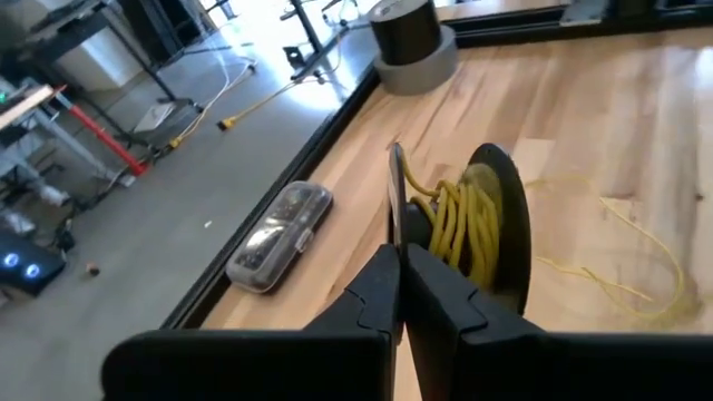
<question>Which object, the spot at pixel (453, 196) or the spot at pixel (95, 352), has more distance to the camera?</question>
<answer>spot at pixel (95, 352)</answer>
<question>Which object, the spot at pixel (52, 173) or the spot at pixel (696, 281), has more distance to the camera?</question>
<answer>spot at pixel (52, 173)</answer>
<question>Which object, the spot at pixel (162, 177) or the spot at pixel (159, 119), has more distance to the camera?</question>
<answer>spot at pixel (159, 119)</answer>
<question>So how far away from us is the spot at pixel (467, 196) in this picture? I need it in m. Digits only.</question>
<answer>0.13</answer>
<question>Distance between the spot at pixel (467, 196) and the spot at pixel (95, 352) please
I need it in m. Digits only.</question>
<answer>2.13</answer>
